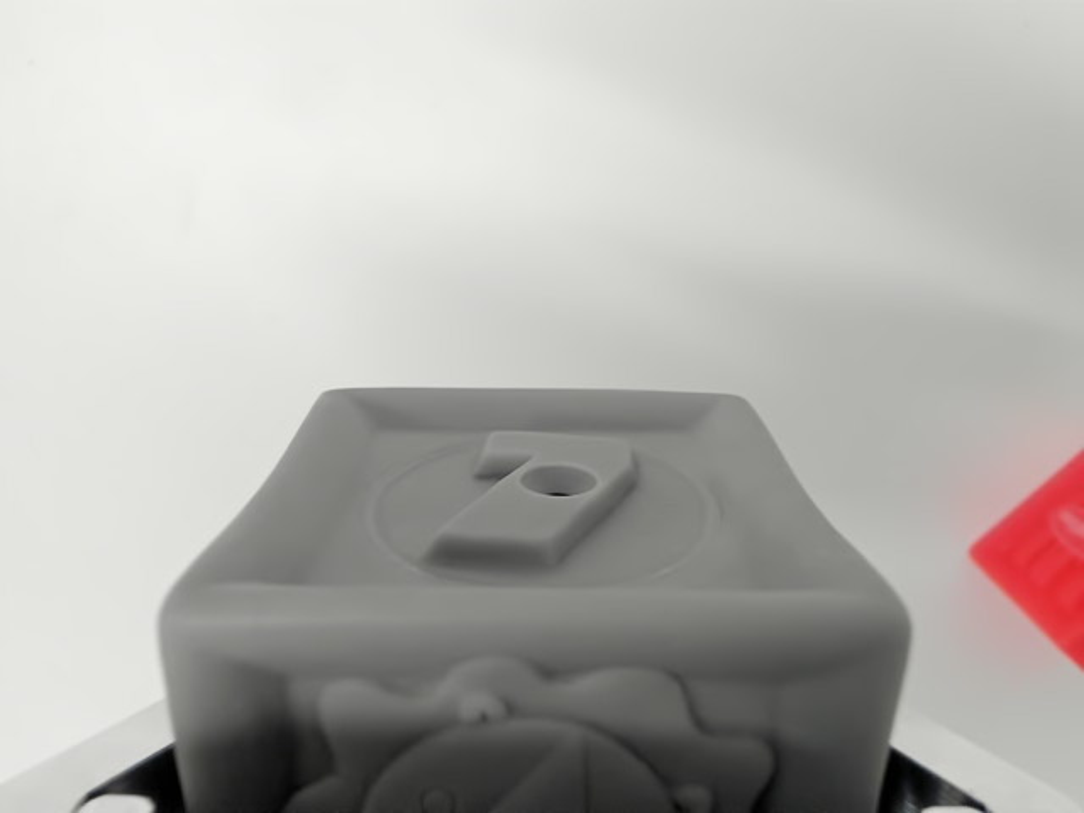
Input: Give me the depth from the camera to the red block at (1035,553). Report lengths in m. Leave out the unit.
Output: 0.244
